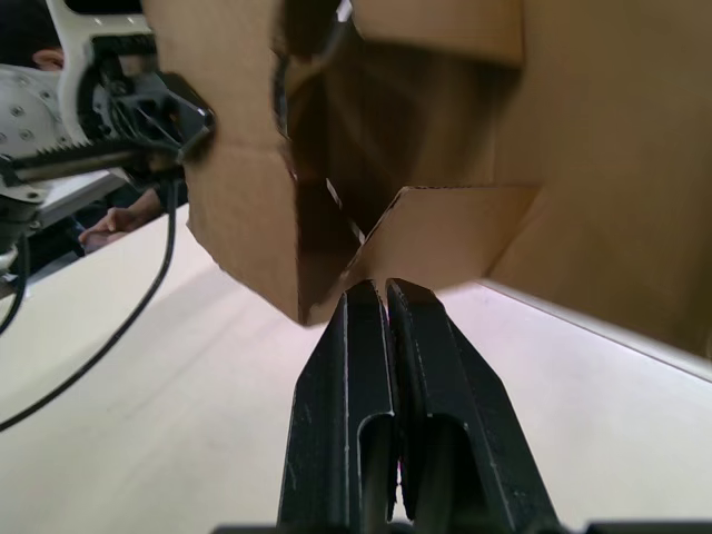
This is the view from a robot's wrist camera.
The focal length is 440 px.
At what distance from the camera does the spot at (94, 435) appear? 32 cm.
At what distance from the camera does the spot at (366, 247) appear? 11 cm.
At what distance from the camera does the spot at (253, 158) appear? 11 cm.
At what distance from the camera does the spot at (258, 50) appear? 9 cm.
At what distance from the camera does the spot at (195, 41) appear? 12 cm.
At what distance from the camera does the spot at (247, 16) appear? 9 cm.
